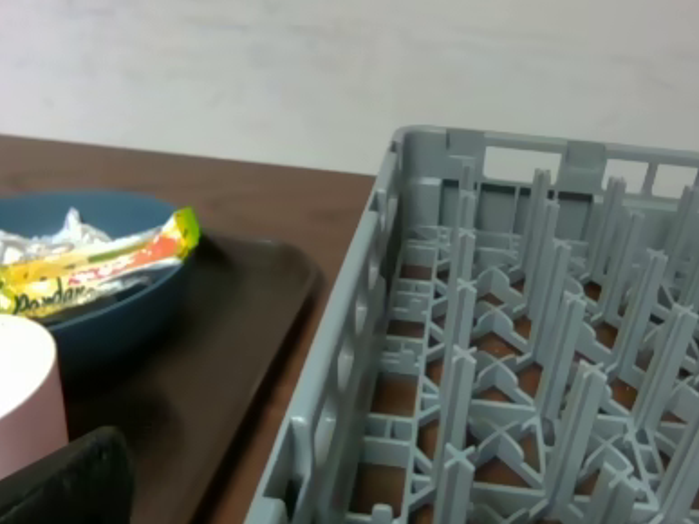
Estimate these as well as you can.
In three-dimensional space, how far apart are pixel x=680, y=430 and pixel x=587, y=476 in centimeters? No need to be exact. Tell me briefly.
The straight-line distance between pixel x=680, y=430 and pixel x=587, y=476 is 7 cm.
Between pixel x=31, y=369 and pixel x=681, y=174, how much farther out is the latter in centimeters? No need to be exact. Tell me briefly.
The distance from the camera to pixel x=681, y=174 exceeds that to pixel x=31, y=369 by 21 cm.
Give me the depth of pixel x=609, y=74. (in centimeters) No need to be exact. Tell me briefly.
The z-distance from the camera to pixel x=609, y=74 is 52 cm.
